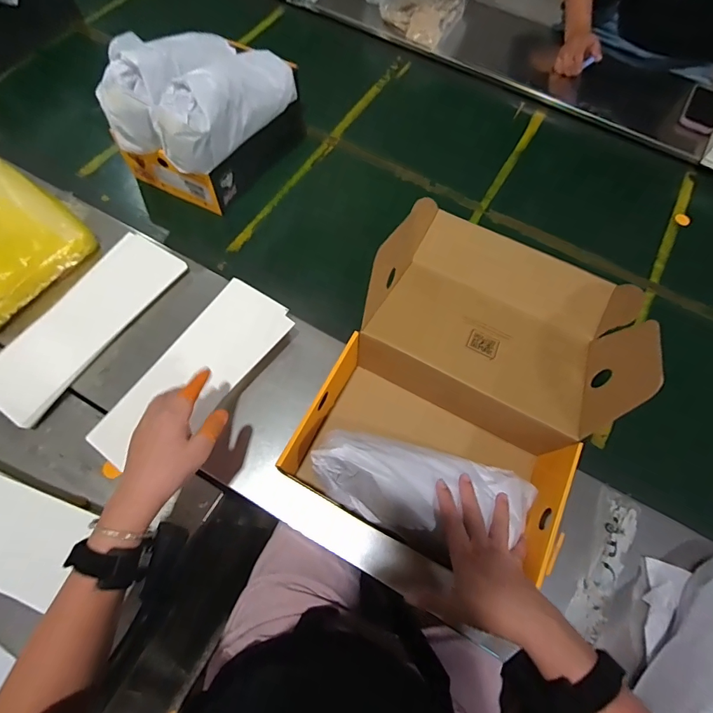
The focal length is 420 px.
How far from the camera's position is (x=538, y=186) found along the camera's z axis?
1.248 m

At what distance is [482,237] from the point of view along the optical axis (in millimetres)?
704

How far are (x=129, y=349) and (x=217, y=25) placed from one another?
98.6cm

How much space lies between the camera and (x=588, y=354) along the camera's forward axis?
622 mm

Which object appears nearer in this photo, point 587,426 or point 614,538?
point 587,426

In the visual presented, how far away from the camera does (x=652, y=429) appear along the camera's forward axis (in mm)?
874

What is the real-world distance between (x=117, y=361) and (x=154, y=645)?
2.864 feet

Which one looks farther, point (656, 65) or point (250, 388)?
point (656, 65)

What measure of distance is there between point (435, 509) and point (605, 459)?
656 mm

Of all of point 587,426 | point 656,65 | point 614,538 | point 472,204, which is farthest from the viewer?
point 656,65

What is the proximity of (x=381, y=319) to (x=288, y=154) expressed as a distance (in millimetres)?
453

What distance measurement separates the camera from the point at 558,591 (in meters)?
0.541

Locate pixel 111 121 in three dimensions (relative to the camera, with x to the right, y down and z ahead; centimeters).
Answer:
(-38.5, -36.9, 65.5)

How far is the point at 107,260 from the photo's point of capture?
70.8cm

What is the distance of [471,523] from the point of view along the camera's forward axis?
0.468 meters

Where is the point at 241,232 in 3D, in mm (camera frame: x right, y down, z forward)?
(-215, -231, 779)

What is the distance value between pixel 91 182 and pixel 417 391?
0.745m

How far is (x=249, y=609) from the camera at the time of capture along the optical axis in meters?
0.588

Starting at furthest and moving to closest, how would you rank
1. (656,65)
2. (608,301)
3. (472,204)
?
1. (656,65)
2. (472,204)
3. (608,301)

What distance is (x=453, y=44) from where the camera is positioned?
1.184 metres

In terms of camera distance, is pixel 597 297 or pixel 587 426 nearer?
pixel 587 426

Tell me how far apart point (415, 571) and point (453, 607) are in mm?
148

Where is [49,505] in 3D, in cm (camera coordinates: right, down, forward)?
(-40.8, 19.8, 55.3)
